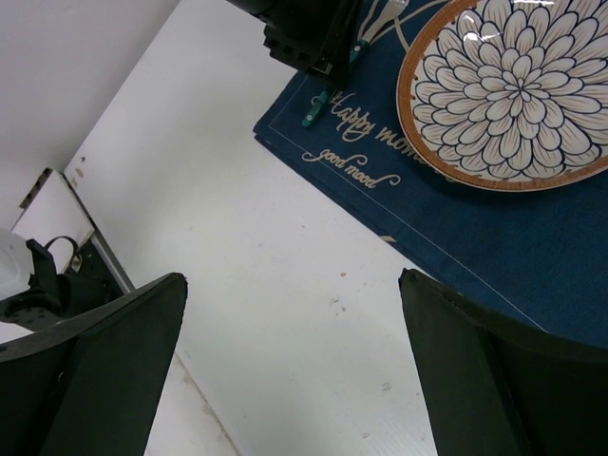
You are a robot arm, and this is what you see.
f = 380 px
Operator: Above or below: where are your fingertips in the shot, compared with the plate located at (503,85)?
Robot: below
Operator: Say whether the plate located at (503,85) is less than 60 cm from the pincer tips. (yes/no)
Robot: yes
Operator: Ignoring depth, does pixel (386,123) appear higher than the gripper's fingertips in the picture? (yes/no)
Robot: yes
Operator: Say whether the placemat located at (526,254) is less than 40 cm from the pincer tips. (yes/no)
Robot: yes
